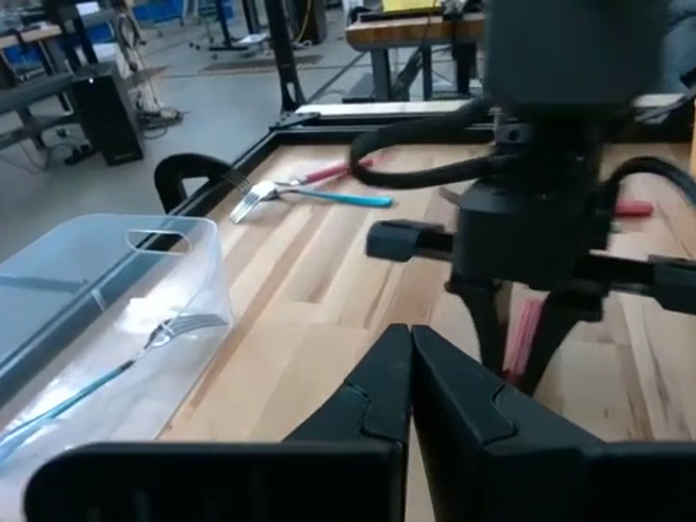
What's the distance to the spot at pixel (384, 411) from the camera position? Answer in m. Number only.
0.065

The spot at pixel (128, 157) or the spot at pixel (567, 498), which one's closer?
spot at pixel (567, 498)

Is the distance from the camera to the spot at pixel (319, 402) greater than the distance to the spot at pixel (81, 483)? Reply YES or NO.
YES

